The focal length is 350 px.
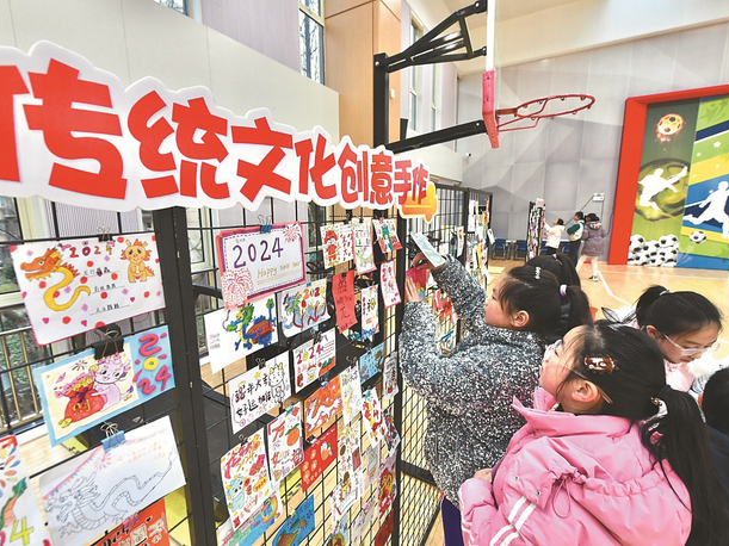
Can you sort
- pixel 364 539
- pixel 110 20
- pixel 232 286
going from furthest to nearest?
pixel 110 20 > pixel 364 539 > pixel 232 286

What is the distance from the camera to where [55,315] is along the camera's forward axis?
0.51 meters

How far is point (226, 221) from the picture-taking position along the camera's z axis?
123 inches

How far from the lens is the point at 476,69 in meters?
10.0

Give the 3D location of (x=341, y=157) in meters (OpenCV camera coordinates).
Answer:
(-0.06, -0.31, 0.93)

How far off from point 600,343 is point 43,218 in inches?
86.1

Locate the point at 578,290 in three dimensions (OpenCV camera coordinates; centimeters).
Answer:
(73, 6, 120)

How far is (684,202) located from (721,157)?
107cm

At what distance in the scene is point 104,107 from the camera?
0.49 m

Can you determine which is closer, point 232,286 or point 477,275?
point 232,286

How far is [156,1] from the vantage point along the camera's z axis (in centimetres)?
280

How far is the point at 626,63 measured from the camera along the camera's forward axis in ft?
27.4

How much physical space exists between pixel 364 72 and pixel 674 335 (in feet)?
16.1

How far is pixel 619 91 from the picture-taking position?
850 cm

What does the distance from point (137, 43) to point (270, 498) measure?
10.9ft

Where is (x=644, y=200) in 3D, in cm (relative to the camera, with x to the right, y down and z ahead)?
(677, -175, 859)

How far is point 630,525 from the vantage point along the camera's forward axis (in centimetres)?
64

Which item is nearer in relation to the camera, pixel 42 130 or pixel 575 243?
pixel 42 130

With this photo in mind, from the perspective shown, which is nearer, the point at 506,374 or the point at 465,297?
the point at 506,374

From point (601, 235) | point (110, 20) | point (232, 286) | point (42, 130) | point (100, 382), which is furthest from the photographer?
point (601, 235)

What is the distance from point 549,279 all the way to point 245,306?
925 millimetres

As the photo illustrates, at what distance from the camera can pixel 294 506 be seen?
75.7 inches

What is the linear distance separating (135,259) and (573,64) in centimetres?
1123
